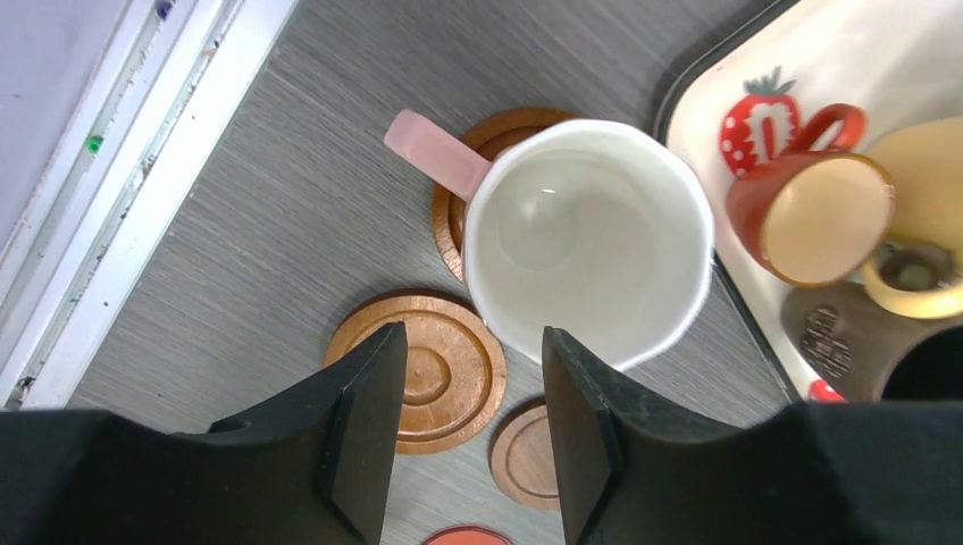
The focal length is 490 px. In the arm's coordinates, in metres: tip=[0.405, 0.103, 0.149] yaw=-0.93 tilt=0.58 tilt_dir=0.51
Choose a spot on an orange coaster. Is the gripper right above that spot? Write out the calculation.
Orange coaster: at (455, 357)
Spot straight below the gripper: (454, 241)
Offset right in the image ≈ 0.000 m
Offset up in the image ≈ -0.071 m
Image right, in the arm's axes = (cos(yaw), sin(yaw)) = (cos(-0.93), sin(-0.93)) = (0.598, -0.802)
Image up, in the arm's axes = (-sin(yaw), cos(yaw)) = (0.802, 0.598)
Move = offset right × image right + offset up × image up = 0.000 × (0.598, -0.802) + (-0.071) × (0.802, 0.598) = (-0.057, -0.042) m
Target = tip + move = (0.405, 0.103) + (-0.057, -0.042) = (0.348, 0.061) m
Distance to move = √((-0.057)² + (-0.042)²) = 0.071 m
Lined up (within 0.02 m)? 0.071 ≥ 0.02, so no
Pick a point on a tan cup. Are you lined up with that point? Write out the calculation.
Tan cup: at (918, 153)
Spot straight below the gripper: (454, 241)
Offset right in the image ≈ 0.226 m
Offset up in the image ≈ 0.050 m
Image right, in the arm's axes = (cos(yaw), sin(yaw)) = (cos(-0.93), sin(-0.93)) = (0.598, -0.802)
Image up, in the arm's axes = (-sin(yaw), cos(yaw)) = (0.802, 0.598)
Move = offset right × image right + offset up × image up = 0.226 × (0.598, -0.802) + 0.050 × (0.802, 0.598) = (0.175, -0.151) m
Target = tip + move = (0.405, 0.103) + (0.175, -0.151) = (0.580, -0.048) m
Distance to move = √(0.175² + (-0.151)²) = 0.231 m
Lined up (within 0.02 m)? 0.231 ≥ 0.02, so no
